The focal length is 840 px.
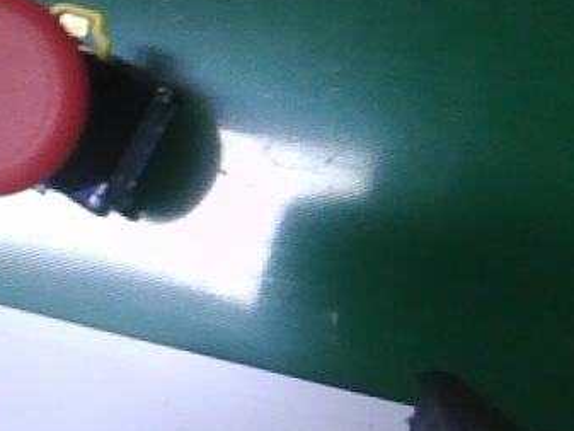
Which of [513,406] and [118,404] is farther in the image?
[118,404]

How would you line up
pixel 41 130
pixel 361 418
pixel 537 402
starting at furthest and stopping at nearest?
pixel 361 418 → pixel 537 402 → pixel 41 130

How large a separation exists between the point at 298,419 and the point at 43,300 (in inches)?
4.20

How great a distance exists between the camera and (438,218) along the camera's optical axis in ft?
0.697

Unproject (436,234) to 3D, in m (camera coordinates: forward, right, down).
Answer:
(0.213, 0.037, 0.005)

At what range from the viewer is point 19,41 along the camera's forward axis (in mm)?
145

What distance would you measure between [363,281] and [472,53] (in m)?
0.062

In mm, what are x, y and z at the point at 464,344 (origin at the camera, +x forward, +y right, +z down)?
(212, 43, 32)

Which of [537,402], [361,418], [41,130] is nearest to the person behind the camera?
[41,130]

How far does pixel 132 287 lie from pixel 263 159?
0.048 metres

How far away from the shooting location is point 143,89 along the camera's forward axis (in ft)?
0.654

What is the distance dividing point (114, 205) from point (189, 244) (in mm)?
29

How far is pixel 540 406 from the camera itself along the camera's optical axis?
0.691 feet

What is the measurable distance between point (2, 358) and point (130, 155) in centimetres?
13.8

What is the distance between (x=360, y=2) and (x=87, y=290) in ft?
0.336

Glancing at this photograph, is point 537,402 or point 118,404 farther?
point 118,404

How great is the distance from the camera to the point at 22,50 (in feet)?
0.476

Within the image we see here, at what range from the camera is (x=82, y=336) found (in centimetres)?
29.3

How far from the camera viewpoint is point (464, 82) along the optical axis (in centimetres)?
21.2

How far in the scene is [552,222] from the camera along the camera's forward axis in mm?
211

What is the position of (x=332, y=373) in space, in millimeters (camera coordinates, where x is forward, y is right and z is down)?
(215, 11, 40)

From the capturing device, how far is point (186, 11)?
217 mm
